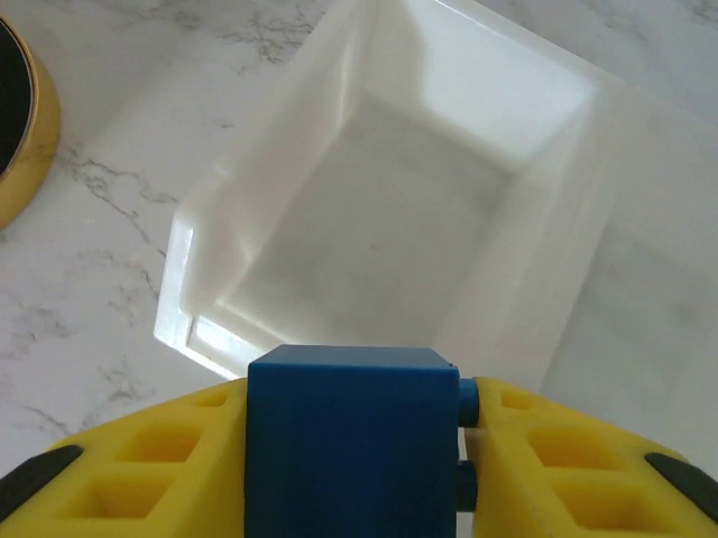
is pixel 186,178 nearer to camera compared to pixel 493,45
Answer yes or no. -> No.
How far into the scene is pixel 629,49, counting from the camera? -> 11.3 inches.
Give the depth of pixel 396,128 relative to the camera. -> 9.9 inches.
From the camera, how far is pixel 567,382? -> 8.7 inches.
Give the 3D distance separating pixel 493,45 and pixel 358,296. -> 5.0 inches.
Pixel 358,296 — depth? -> 8.8 inches.
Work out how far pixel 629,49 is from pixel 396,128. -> 6.8 inches.
